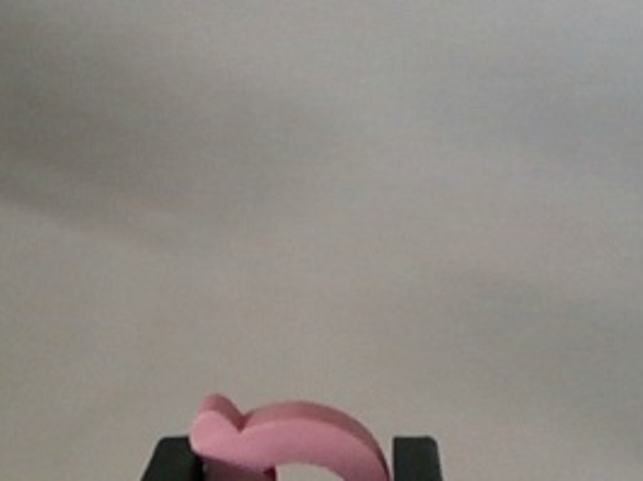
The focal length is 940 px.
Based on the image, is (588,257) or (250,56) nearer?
(250,56)

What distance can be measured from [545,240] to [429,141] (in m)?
0.052

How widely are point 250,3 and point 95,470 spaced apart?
6.81 inches

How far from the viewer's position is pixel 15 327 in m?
0.301

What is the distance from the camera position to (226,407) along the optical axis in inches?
6.19

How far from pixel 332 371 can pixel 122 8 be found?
136mm

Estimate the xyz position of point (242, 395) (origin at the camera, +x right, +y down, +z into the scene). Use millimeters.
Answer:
(-26, 50, 317)

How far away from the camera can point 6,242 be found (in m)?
0.285

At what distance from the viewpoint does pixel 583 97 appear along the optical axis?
268 mm

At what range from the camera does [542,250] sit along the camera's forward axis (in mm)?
293

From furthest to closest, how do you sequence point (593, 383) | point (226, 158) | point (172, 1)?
point (593, 383)
point (226, 158)
point (172, 1)

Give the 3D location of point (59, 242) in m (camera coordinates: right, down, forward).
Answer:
(-0.079, 0.000, 0.286)

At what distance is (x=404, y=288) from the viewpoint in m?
0.299

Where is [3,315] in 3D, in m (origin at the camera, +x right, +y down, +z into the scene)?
(-0.099, 0.023, 0.298)

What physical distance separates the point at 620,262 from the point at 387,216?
0.253ft

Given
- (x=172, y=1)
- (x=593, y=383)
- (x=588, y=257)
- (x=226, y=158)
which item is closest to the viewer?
(x=172, y=1)

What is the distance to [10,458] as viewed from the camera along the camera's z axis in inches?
12.88

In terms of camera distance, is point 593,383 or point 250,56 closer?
point 250,56

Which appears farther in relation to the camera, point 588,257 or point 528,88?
point 588,257

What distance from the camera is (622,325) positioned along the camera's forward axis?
1.014 ft

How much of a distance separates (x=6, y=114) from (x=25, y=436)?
116mm

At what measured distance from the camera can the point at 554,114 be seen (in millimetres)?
270

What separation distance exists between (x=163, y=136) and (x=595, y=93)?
126 mm
